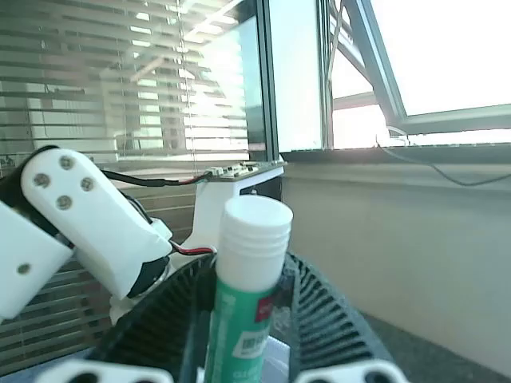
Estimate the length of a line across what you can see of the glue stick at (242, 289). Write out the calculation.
Physical size ≈ 1.7 cm
Endpoints: (216, 287), (272, 293)
Apparent size = √((272 - 216)² + (293 - 287)²) = 56 px
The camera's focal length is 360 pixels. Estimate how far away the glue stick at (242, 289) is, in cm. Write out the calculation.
Depth = focal length · physical size / apparent size = 360 · 1.7 / 56 = 10.9 cm
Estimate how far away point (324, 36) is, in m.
0.814
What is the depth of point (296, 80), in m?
0.820
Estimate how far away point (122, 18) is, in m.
0.637
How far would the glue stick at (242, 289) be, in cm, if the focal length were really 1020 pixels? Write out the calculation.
Depth = focal length · physical size / apparent size = 1020 · 1.7 / 56 = 31.0 cm
